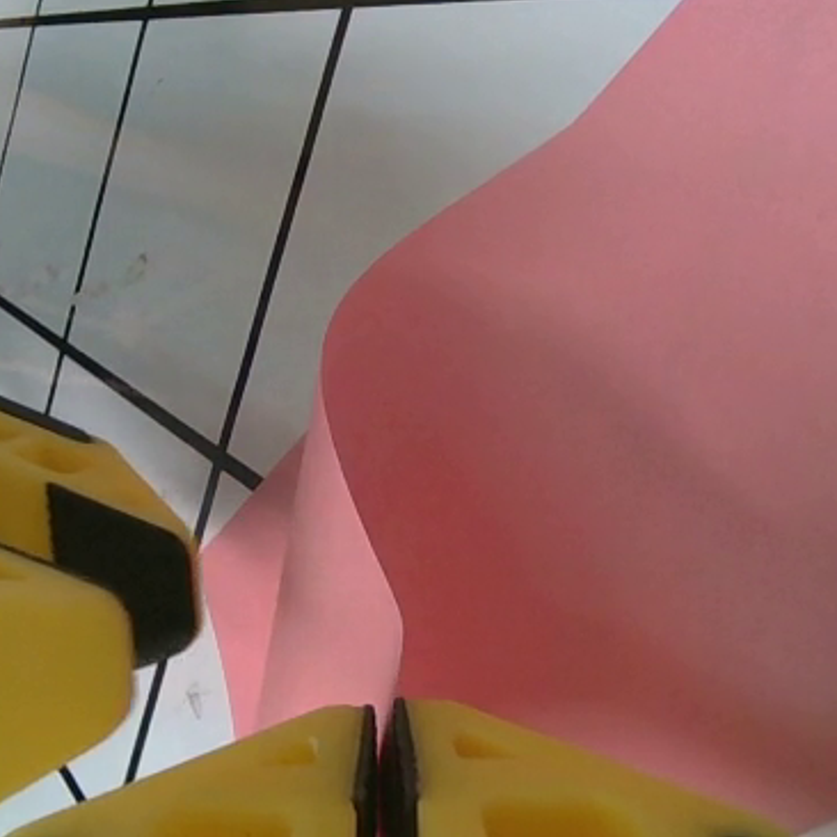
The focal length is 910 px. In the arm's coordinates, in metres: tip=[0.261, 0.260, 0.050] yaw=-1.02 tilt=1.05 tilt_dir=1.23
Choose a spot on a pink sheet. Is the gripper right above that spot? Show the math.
Pink sheet: at (700, 451)
Where the gripper would land: (613, 728)
Error right in the picture: about 0.017 m
Error up in the picture: about 0.034 m
Picture right, in the arm's axes = (cos(yaw), sin(yaw)) = (cos(-1.02), sin(-1.02)) = (0.523, -0.852)
Picture up, in the arm's axes = (-sin(yaw), cos(yaw)) = (0.852, 0.523)
Move = error right * picture right + error up * picture up = 0.017 * (0.523, -0.852) + 0.034 * (0.852, 0.523) = (0.038, 0.003) m
New position = tip + move = (0.261, 0.260) + (0.038, 0.003) = (0.299, 0.263) m
Distance to move = sqrt(0.038^2 + 0.003^2) = 0.038 m
Lined up (within 0.02 m)? 0.038 >= 0.02, so no
